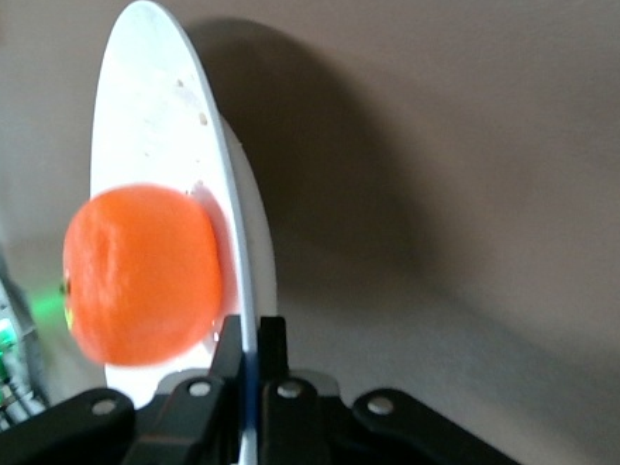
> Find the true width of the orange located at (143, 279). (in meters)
It measures about 0.056 meters.
